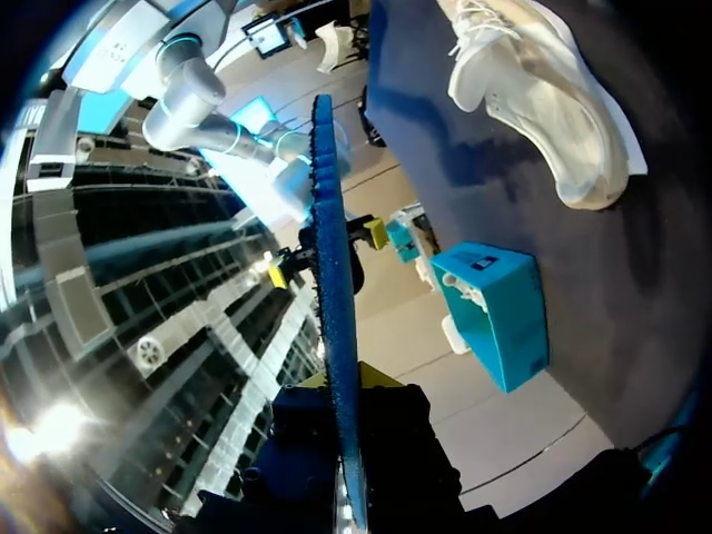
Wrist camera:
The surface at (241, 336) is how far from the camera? Close to 5.279 m.
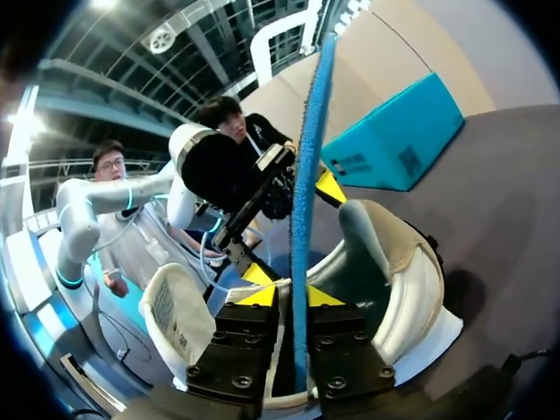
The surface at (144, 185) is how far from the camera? Close to 0.530 m.
